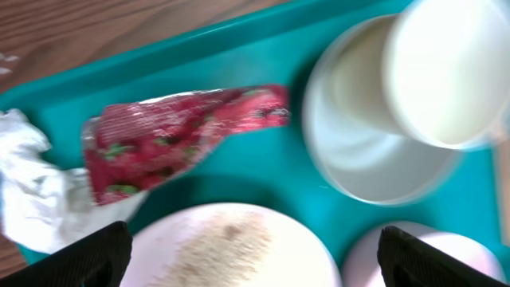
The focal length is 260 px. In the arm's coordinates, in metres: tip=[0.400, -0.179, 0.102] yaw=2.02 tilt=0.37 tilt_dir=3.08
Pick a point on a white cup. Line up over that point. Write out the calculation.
White cup: at (420, 76)
Where the gripper would land: (228, 169)
Gap right in the picture: about 0.080 m
Gap up in the picture: about 0.062 m
Picture right, in the arm's axes = (cos(yaw), sin(yaw)) = (cos(2.02), sin(2.02)) = (-0.434, 0.901)
Picture up, in the arm's axes = (-sin(yaw), cos(yaw)) = (-0.901, -0.434)
Move = gap right * picture right + gap up * picture up = 0.080 * (-0.434, 0.901) + 0.062 * (-0.901, -0.434) = (-0.091, 0.045) m
New position = tip + move = (0.400, -0.179) + (-0.091, 0.045) = (0.309, -0.134) m
Distance to move = sqrt((-0.091)^2 + 0.045^2) = 0.102 m
Already lined up (within 0.02 m)? 0.102 >= 0.02, so no
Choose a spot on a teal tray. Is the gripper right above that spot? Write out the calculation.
Teal tray: at (263, 48)
Where the gripper would land: (228, 169)
Gap right in the picture: about 0.025 m
Gap up in the picture: about 0.090 m
Picture right, in the arm's axes = (cos(yaw), sin(yaw)) = (cos(2.02), sin(2.02)) = (-0.434, 0.901)
Picture up, in the arm's axes = (-sin(yaw), cos(yaw)) = (-0.901, -0.434)
Move = gap right * picture right + gap up * picture up = 0.025 * (-0.434, 0.901) + 0.090 * (-0.901, -0.434) = (-0.092, -0.017) m
New position = tip + move = (0.400, -0.179) + (-0.092, -0.017) = (0.308, -0.196) m
Distance to move = sqrt((-0.092)^2 + (-0.017)^2) = 0.094 m
Lined up (within 0.02 m)? 0.094 >= 0.02, so no
